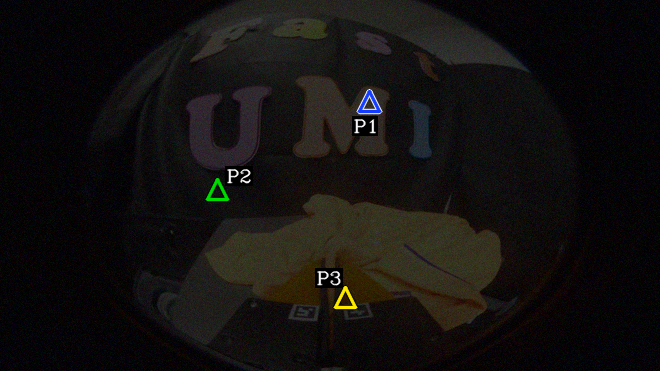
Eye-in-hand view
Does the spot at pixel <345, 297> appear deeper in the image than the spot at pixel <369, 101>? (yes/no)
no
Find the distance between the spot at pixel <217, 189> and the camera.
approx. 45.9 centimeters
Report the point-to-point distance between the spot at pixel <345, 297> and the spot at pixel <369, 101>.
approx. 60.8 centimeters
